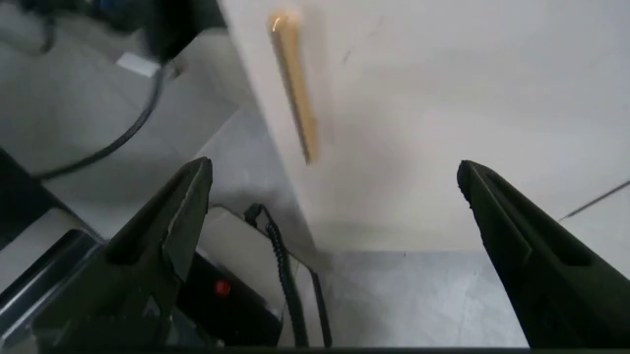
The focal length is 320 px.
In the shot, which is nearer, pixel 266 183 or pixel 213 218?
pixel 213 218

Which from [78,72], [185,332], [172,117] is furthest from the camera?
[172,117]

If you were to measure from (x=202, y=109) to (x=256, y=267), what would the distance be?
1.797ft

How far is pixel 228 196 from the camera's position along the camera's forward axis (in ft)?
3.095

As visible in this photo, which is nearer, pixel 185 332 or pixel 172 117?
pixel 185 332

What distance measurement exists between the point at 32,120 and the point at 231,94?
49.2cm

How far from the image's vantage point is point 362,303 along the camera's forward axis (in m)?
0.779

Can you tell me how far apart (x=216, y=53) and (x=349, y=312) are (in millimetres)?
734

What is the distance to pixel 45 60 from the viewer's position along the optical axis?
58.0 centimetres

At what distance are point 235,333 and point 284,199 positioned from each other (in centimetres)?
42.1

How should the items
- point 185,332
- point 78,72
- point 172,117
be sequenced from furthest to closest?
point 172,117, point 78,72, point 185,332

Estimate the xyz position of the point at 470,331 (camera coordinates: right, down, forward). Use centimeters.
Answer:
(34.9, 34.5, 71.5)

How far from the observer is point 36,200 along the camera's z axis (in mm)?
435

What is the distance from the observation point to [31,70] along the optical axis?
57.1 centimetres

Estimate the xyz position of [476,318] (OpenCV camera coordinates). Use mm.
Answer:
(370, 320, 728)

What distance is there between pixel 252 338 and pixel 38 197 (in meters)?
0.380

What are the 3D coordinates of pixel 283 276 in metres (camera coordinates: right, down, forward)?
(-0.055, 0.180, 0.583)

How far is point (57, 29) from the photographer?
22.39 inches

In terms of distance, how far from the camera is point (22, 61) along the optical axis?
0.554 m

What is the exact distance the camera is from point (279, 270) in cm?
58.8

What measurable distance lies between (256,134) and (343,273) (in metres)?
0.490

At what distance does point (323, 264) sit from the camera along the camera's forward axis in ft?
2.726
